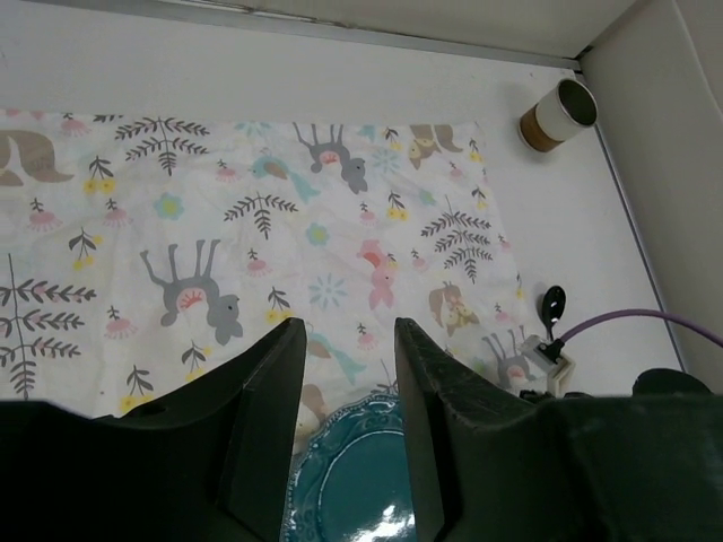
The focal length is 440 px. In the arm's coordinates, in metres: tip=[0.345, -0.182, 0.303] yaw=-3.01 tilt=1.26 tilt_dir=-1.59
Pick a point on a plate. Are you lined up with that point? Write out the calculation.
Plate: pixel (350, 494)
Going straight down, the gripper lands at: (230, 392)
Offset right in the picture ≈ 0.117 m
Offset up in the picture ≈ -0.090 m
Picture right, in the arm's axes = (cos(yaw), sin(yaw)) = (cos(-3.01), sin(-3.01)) = (-0.991, -0.131)
Picture up, in the arm's axes = (-sin(yaw), cos(yaw)) = (0.131, -0.991)
Move = offset right * picture right + offset up * picture up = 0.117 * (-0.991, -0.131) + (-0.090) * (0.131, -0.991) = (-0.128, 0.074) m
New position = tip + move = (0.345, -0.182) + (-0.128, 0.074) = (0.217, -0.108) m
Distance to move = sqrt((-0.128)^2 + 0.074^2) = 0.148 m
Lined up (within 0.02 m)? 0.148 >= 0.02, so no
